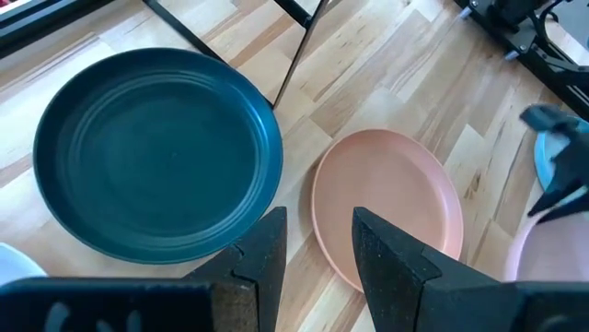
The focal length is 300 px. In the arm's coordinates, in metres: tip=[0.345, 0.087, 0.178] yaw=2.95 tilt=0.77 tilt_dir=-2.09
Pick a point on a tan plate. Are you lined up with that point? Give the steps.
Tan plate: pixel (387, 198)
Going straight down, the gripper lands at: (247, 260)
Error right in the picture ≈ 0.158 m
Error up in the picture ≈ 0.072 m
Picture right, in the arm's axes = (cos(yaw), sin(yaw)) = (cos(2.95), sin(2.95)) = (-0.982, 0.190)
Picture up, in the arm's axes = (-sin(yaw), cos(yaw)) = (-0.190, -0.982)
Move = error right × picture right + error up × picture up = 0.158 × (-0.982, 0.190) + 0.072 × (-0.190, -0.982) = (-0.169, -0.041) m
Target = tip + move = (0.345, 0.087) + (-0.169, -0.041) = (0.176, 0.046) m
Length of the move = √((-0.169)² + (-0.041)²) = 0.174 m
Lined up (within 0.02 m)? 0.174 ≥ 0.02, so no
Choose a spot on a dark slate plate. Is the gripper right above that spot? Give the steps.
Dark slate plate: pixel (155, 153)
Going straight down, the gripper lands at: (247, 260)
Error right in the picture ≈ -0.092 m
Error up in the picture ≈ 0.092 m
Picture right, in the arm's axes = (cos(yaw), sin(yaw)) = (cos(2.95), sin(2.95)) = (-0.982, 0.190)
Picture up, in the arm's axes = (-sin(yaw), cos(yaw)) = (-0.190, -0.982)
Move = error right × picture right + error up × picture up = -0.092 × (-0.982, 0.190) + 0.092 × (-0.190, -0.982) = (0.073, -0.108) m
Target = tip + move = (0.345, 0.087) + (0.073, -0.108) = (0.418, -0.021) m
Length of the move = √(0.073² + (-0.108)²) = 0.130 m
Lined up (within 0.02 m)? 0.130 ≥ 0.02, so no
